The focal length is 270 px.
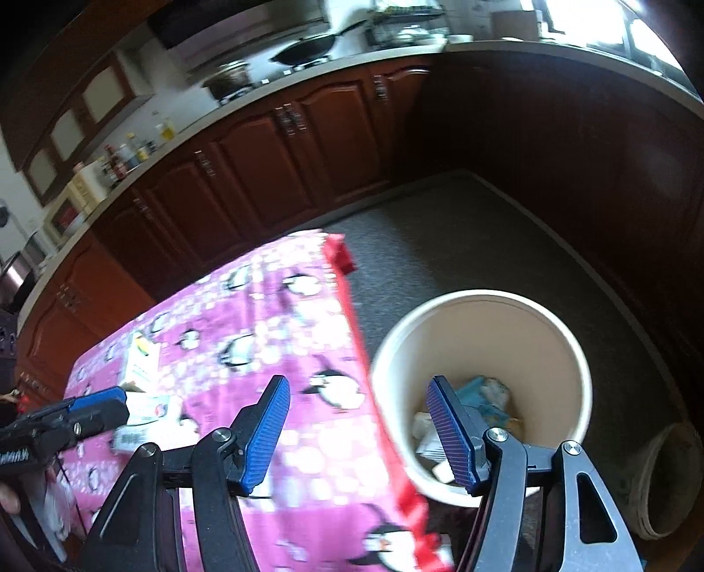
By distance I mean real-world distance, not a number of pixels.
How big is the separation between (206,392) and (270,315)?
0.119 metres

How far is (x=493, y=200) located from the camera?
1132 millimetres

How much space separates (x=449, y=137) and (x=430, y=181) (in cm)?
27.7

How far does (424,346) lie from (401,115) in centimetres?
116.4

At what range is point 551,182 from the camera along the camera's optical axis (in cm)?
73.1

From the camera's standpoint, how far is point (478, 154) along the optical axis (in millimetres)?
1091

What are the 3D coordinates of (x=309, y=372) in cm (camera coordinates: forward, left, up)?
(24.2, 4.1, -5.4)

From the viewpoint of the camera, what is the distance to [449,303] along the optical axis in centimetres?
34.8

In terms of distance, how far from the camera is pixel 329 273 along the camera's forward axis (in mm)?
341

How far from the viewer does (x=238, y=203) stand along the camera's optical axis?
3.756ft

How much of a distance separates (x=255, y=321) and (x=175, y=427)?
164 mm

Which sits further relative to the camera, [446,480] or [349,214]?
[349,214]

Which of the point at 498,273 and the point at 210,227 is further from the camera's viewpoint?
the point at 210,227

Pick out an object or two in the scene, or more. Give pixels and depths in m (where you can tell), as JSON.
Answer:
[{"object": "dirty old pot", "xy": [665, 480]}, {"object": "white bin", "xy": [568, 352], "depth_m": 0.255}, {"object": "white block", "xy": [443, 471], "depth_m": 0.353}, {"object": "wok", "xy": [308, 46]}]

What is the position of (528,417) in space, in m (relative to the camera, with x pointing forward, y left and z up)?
(0.378, -0.305, -0.183)

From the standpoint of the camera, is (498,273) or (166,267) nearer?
(498,273)

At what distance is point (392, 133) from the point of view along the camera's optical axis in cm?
107.9

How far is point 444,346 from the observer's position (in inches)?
16.23
